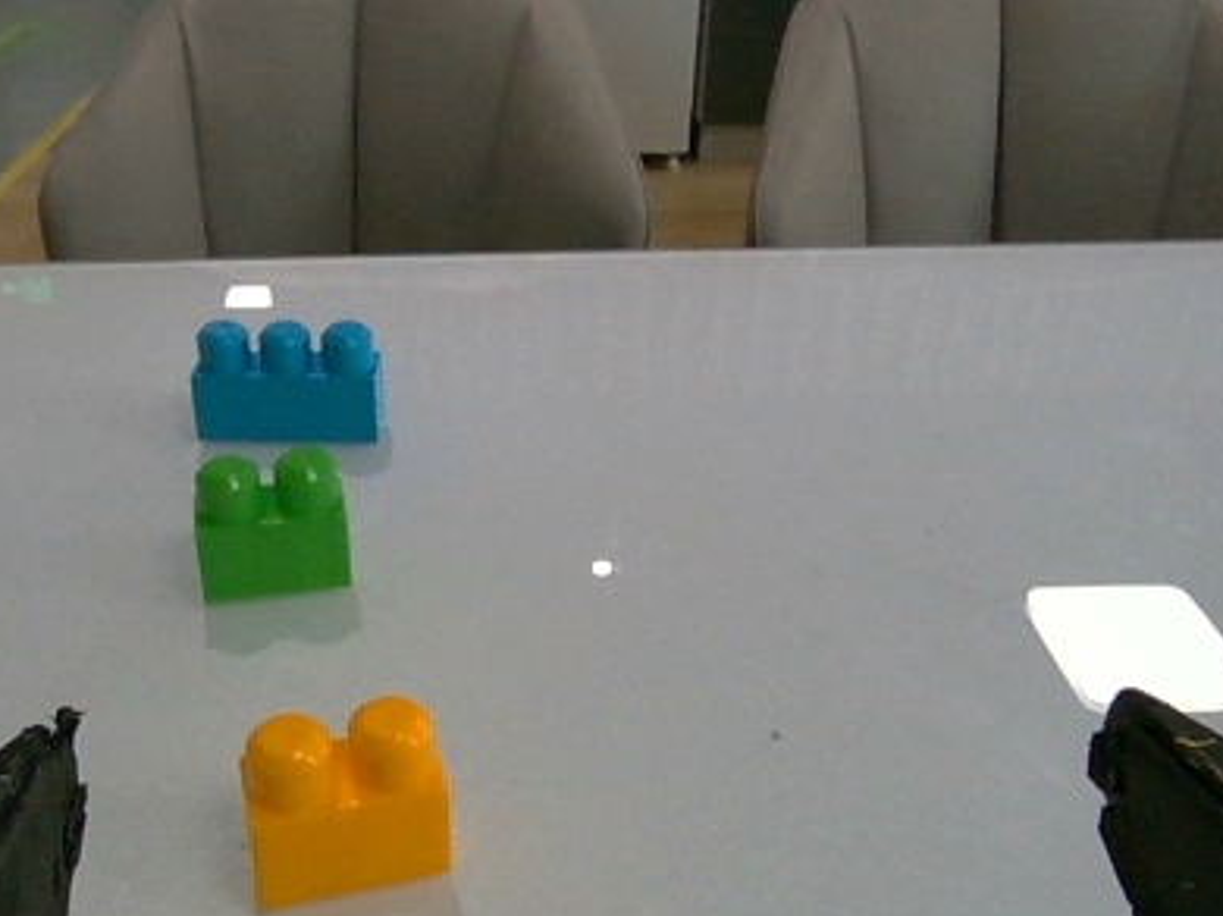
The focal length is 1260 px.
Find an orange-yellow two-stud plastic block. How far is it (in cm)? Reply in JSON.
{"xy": [349, 814], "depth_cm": 38.3}
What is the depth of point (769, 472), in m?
0.624
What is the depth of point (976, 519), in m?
0.583
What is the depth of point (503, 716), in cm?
47.4
